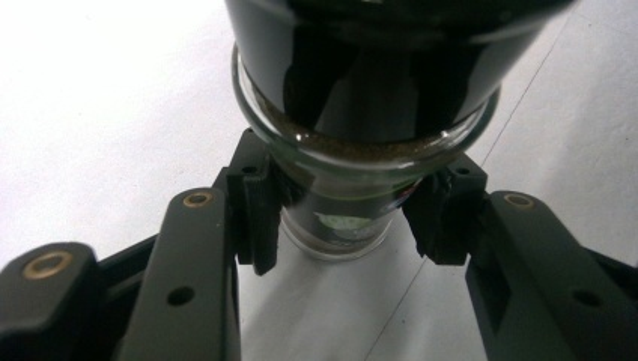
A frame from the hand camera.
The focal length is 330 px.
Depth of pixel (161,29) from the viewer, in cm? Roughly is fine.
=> ~16 centimetres
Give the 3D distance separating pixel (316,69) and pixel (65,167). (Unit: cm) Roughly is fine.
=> ~14 centimetres
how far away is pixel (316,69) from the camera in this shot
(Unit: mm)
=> ~31 millimetres
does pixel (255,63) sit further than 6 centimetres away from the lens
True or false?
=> false
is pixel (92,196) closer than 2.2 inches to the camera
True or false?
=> false
